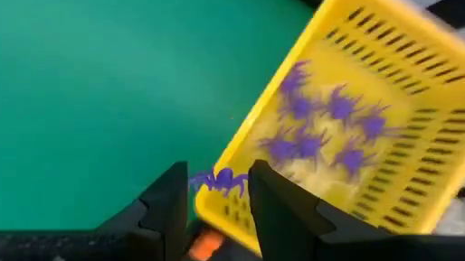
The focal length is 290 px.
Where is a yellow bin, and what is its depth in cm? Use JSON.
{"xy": [371, 105], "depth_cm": 19.9}
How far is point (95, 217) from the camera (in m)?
0.220
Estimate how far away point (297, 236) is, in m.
0.068
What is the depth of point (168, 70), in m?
0.222
